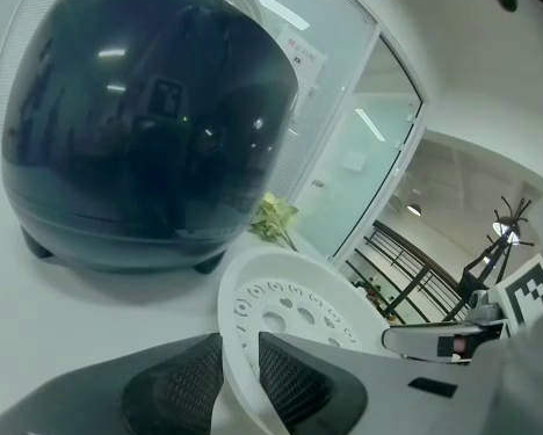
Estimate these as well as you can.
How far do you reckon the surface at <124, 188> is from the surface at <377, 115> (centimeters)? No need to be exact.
Somewhere around 188 centimeters.
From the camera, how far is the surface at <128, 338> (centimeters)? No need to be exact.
About 8 centimeters.
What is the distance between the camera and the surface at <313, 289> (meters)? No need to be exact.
Roughly 0.21 meters from the viewpoint.
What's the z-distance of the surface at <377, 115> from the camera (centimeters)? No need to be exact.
About 139 centimeters from the camera.
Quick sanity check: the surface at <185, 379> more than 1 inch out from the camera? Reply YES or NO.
YES
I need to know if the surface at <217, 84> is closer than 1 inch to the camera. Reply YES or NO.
NO
